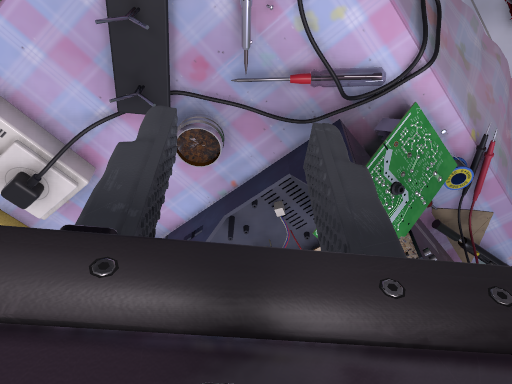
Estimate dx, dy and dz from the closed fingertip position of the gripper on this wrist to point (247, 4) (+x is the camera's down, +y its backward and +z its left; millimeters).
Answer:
(-153, -224, 3)

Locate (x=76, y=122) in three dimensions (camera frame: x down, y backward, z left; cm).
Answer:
(-8.3, -49.5, 21.4)

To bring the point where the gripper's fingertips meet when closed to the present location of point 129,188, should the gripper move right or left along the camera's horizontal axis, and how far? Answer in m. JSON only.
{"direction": "left", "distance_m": 0.028}

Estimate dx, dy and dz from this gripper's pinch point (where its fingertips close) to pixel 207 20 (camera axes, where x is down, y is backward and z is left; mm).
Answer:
(-153, -258, 44)

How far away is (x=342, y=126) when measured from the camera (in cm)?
47.4

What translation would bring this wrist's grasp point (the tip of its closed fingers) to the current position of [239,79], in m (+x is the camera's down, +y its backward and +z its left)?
(-0.100, -0.287, 0.013)

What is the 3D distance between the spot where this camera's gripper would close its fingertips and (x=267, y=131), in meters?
0.344

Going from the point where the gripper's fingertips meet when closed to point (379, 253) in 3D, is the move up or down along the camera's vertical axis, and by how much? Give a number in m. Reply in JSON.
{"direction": "down", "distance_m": 0.036}

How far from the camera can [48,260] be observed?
70mm

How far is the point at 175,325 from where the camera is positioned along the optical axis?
2.47 inches

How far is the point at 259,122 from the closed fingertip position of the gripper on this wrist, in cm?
33.7

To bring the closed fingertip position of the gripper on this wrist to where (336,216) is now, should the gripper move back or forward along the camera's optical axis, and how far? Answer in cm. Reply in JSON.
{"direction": "back", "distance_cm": 4.7}

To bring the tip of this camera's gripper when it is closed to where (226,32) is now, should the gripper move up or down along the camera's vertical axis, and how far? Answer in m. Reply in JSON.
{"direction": "up", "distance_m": 0.143}

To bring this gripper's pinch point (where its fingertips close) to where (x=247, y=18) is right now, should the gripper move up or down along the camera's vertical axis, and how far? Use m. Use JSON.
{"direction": "up", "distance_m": 0.144}

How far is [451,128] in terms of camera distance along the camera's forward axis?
1.634ft

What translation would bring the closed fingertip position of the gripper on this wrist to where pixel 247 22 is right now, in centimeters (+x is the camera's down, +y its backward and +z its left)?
(-14.1, -23.4, 0.3)

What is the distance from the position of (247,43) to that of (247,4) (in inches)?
1.41

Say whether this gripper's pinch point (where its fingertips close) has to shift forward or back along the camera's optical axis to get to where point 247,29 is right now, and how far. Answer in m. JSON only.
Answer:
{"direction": "forward", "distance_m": 0.238}
